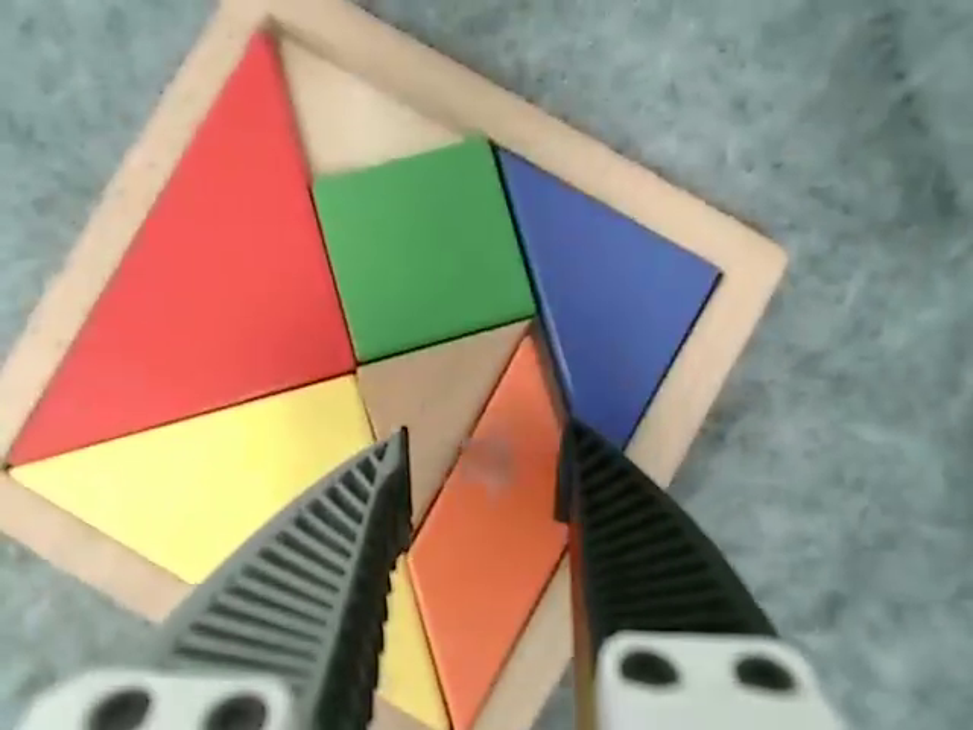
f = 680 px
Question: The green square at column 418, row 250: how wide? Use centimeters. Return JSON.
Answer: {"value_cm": 3.6}

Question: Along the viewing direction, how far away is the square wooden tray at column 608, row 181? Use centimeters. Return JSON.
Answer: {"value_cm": 13.3}

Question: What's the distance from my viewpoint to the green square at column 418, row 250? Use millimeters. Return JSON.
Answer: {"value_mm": 132}

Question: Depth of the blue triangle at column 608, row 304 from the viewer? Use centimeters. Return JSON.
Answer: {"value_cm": 13.2}

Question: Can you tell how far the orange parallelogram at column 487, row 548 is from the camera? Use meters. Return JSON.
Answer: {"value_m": 0.127}

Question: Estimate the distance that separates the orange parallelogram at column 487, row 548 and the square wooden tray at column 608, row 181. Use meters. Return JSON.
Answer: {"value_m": 0.073}

